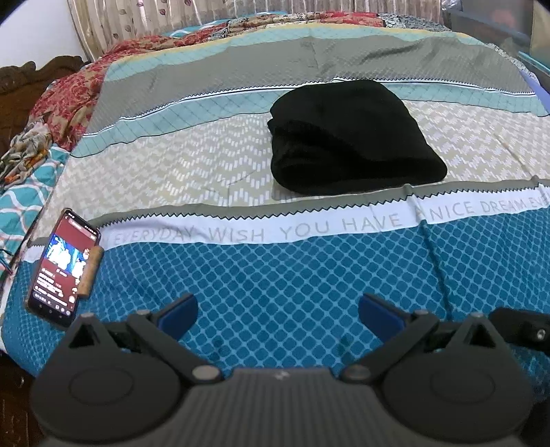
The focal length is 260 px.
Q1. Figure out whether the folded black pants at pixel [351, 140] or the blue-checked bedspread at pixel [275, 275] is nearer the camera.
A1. The blue-checked bedspread is closer to the camera.

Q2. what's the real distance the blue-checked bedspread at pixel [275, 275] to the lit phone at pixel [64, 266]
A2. About 29.1 cm apart.

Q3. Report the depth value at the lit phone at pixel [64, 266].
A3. It's about 25.4 cm away.

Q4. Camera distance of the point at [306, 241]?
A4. Approximately 27.4 cm.

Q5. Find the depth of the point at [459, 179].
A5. Roughly 28.5 cm from the viewpoint.

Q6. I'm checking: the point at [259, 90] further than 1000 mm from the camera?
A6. no

